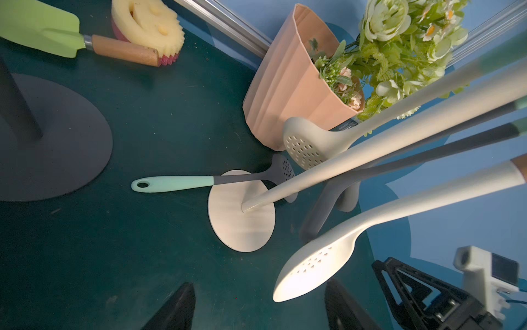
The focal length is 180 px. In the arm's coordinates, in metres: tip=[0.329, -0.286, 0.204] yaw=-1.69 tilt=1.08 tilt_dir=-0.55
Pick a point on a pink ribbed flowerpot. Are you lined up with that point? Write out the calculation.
Pink ribbed flowerpot: at (288, 92)
Going straight down, the gripper lands at: (167, 280)
Error right in the image ≈ 0.095 m
Error up in the image ≈ 0.248 m
Image right, in the arm's axes = (cos(yaw), sin(yaw)) = (cos(-1.69), sin(-1.69)) = (-0.119, -0.993)
Image up, in the arm's axes = (-sin(yaw), cos(yaw)) = (0.993, -0.119)
Move = error right × image right + error up × image up = 0.095 × (-0.119, -0.993) + 0.248 × (0.993, -0.119) = (0.235, -0.124) m
New position = tip + move = (0.329, -0.286) + (0.235, -0.124) = (0.564, -0.410) m
Length of the move = √(0.235² + (-0.124)²) = 0.266 m
Lined up (within 0.02 m)? 0.266 ≥ 0.02, so no
